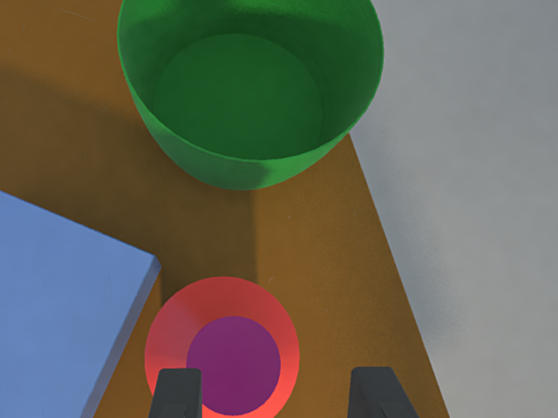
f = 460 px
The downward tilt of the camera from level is 72°.
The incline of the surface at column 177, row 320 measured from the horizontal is 60°.
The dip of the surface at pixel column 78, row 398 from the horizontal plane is 0°.
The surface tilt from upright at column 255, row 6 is 10°.
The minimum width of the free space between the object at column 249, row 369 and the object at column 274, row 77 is 0.066 metres.
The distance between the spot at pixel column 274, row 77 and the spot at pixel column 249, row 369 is 0.276 metres.
